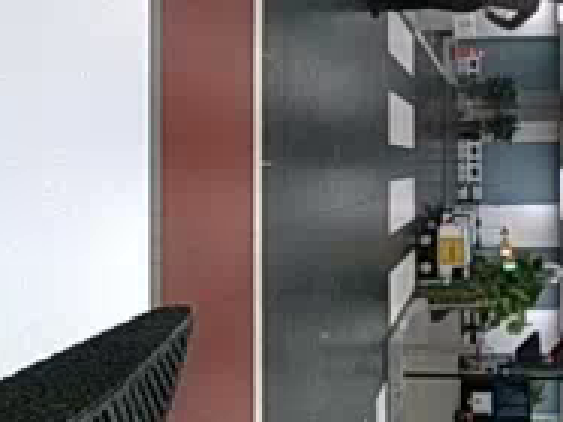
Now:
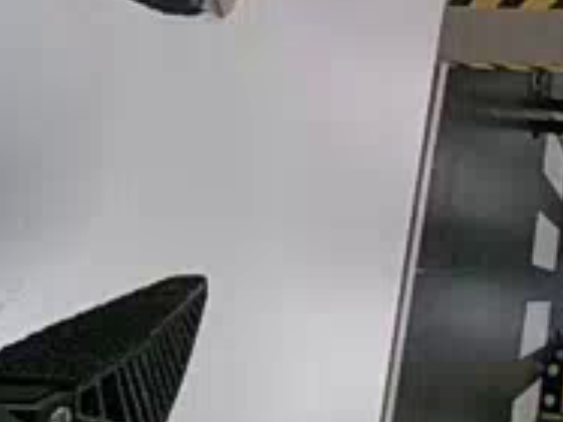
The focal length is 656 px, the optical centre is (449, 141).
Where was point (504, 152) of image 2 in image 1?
[344, 35]
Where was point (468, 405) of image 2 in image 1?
[343, 285]
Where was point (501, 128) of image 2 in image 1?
[338, 10]
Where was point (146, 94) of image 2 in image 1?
out of view
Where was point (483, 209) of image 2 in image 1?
[328, 95]
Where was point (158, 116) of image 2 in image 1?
out of view
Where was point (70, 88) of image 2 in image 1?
out of view
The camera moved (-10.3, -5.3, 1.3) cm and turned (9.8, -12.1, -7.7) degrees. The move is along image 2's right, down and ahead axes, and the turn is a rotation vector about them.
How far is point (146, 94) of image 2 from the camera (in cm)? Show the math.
In image 1: out of view, so can't triangulate
Estimated depth ≈ 29.1 cm
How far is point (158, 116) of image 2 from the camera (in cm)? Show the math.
In image 1: out of view, so can't triangulate
Estimated depth ≈ 29.9 cm
